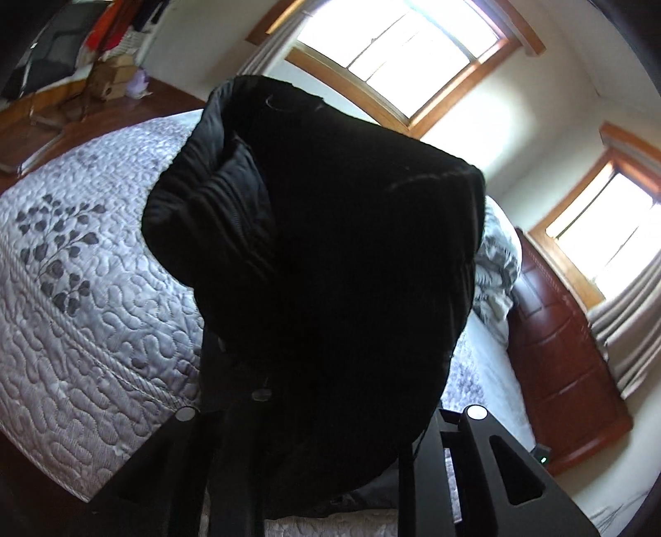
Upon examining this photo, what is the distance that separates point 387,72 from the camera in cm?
150.3

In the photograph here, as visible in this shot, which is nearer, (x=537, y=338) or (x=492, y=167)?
(x=537, y=338)

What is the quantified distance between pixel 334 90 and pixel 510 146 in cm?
167.3

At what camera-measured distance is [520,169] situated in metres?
1.824

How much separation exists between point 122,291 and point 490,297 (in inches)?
58.61

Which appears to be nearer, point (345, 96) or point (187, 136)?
point (187, 136)

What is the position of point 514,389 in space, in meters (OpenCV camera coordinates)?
(0.939, 0.554, 0.951)

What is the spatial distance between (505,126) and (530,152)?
1.404 ft

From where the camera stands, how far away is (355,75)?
1516 millimetres

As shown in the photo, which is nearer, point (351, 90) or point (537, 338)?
point (537, 338)

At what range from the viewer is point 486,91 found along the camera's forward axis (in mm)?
1362

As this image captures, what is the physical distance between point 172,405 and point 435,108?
2267mm

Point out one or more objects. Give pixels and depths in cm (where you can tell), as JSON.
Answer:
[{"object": "pillow", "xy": [496, 268], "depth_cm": 111.3}, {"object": "pants", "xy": [330, 268]}, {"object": "wooden headboard", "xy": [558, 350]}]

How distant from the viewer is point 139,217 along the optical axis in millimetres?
298

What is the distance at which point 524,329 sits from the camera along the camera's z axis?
1223mm

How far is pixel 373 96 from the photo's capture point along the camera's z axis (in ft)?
5.203

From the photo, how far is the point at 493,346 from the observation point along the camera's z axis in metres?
1.060

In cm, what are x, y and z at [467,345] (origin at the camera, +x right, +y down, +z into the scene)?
(51.2, 24.3, 83.2)
